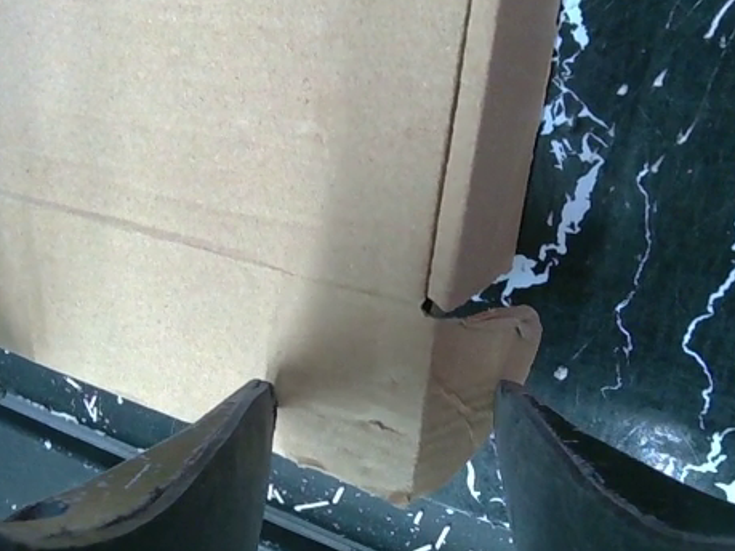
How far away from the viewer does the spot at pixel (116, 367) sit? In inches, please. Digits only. 6.9
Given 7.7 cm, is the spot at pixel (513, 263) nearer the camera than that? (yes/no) No
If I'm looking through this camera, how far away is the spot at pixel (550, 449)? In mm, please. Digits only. 97
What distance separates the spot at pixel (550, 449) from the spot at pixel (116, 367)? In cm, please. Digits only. 12.5
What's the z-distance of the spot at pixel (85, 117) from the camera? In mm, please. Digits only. 163
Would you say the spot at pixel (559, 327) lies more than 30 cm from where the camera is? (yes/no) No
